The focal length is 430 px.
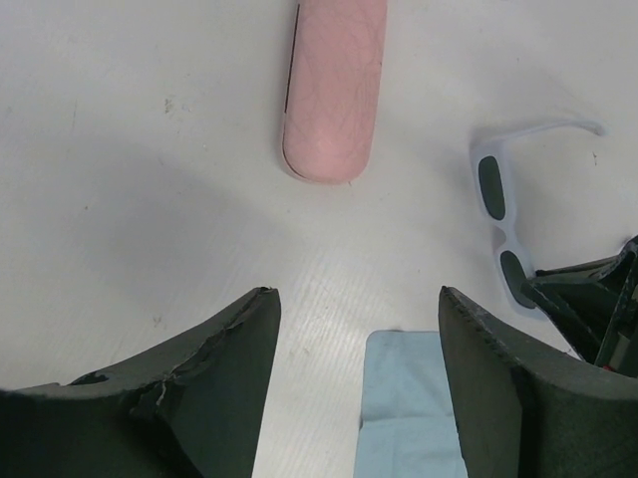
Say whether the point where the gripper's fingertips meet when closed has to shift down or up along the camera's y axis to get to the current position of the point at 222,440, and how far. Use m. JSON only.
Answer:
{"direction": "down", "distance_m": 0.023}

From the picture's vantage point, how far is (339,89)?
0.949ft

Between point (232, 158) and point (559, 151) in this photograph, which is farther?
point (559, 151)

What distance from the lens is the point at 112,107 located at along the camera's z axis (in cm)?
29.7

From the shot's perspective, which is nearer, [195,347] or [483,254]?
[195,347]

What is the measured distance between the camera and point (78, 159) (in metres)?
0.292

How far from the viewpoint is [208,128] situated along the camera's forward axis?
30.9cm

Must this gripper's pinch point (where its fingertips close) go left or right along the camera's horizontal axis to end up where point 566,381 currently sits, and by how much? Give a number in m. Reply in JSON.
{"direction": "right", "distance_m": 0.026}

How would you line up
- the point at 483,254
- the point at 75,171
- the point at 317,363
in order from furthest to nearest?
the point at 483,254 → the point at 317,363 → the point at 75,171

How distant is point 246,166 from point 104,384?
25.6 cm

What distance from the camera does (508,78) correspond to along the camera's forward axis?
35.3 cm

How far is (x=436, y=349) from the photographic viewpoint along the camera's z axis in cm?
33.9

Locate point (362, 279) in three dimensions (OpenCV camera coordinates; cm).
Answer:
(3.4, 3.1, 32.9)

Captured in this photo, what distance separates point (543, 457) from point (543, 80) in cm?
38.2

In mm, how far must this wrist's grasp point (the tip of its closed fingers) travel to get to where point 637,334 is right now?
170

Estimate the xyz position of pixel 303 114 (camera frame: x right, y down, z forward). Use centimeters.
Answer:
(-0.9, -8.2, 28.6)

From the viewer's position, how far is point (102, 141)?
296 millimetres

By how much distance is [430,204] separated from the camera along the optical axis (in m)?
0.341

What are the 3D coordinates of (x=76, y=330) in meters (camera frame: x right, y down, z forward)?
(-0.155, 0.059, 0.291)

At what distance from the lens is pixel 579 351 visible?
0.874 ft

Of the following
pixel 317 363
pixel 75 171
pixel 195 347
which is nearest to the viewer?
pixel 195 347

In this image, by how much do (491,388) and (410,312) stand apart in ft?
0.843

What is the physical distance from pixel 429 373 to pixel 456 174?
163 mm

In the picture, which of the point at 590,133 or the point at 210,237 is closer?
the point at 210,237

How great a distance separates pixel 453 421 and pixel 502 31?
328 mm

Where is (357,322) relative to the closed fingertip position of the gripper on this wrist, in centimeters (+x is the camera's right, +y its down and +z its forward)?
(1.6, 4.3, 17.9)

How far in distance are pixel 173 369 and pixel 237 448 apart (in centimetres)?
3.7
